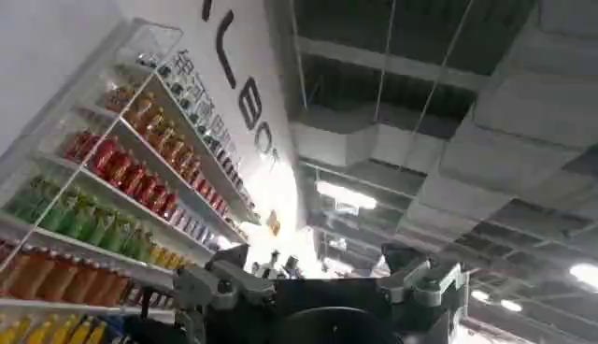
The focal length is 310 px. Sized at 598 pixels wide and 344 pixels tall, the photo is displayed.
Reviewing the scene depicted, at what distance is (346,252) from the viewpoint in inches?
146.12

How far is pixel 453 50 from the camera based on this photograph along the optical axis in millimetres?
1450

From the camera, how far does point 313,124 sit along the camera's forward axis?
2149mm
